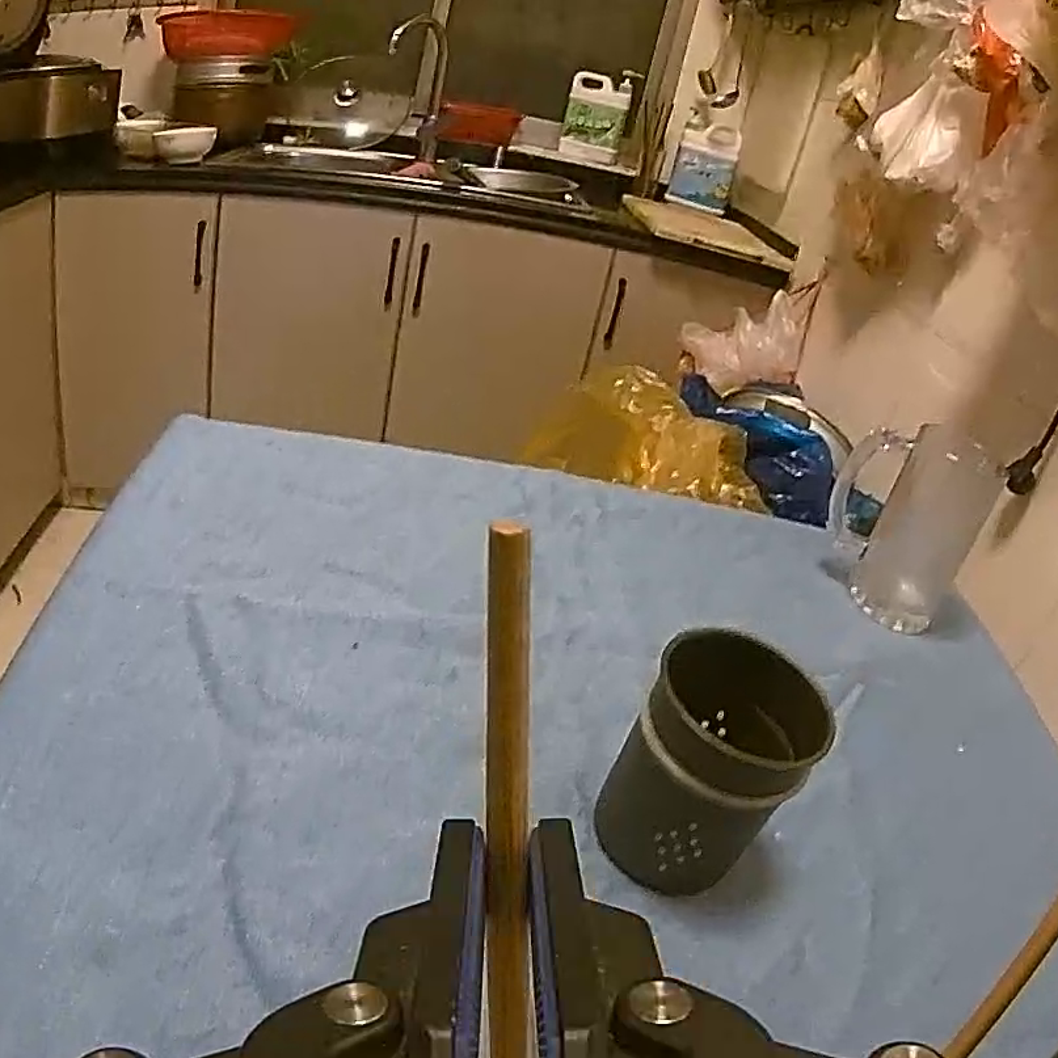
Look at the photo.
(1) What's the end-to-end length of the dark holder?
Solution: Approximately 12.3 cm
(2) Estimate the real-world distance between the blue cloth located at (219,758) and the dark holder located at (656,829).
Solution: Approximately 20.4 cm
